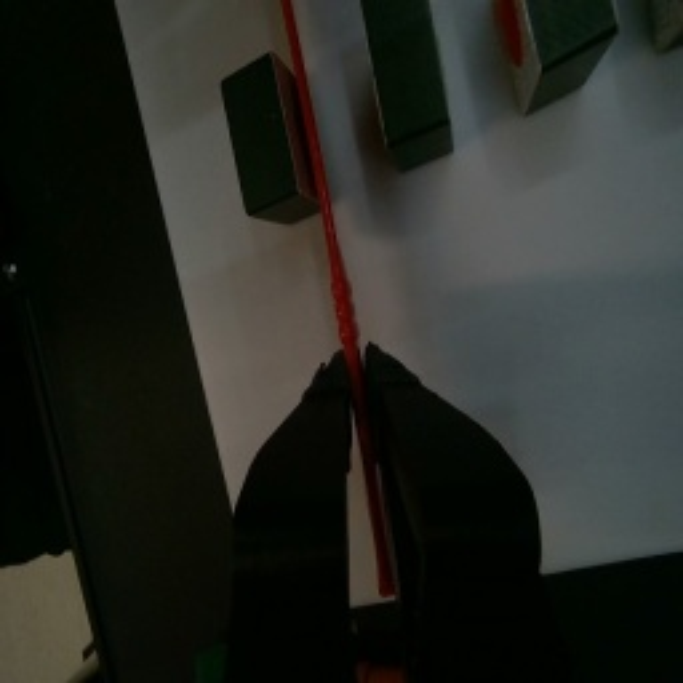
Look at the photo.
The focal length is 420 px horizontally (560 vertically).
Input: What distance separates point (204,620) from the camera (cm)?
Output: 21.1
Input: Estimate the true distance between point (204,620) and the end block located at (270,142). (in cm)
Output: 17.9
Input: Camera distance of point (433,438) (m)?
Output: 0.090
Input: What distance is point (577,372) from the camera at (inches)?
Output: 6.2
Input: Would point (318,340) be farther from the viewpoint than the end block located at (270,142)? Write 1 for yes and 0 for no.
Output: 1
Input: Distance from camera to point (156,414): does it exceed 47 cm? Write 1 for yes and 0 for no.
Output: 0
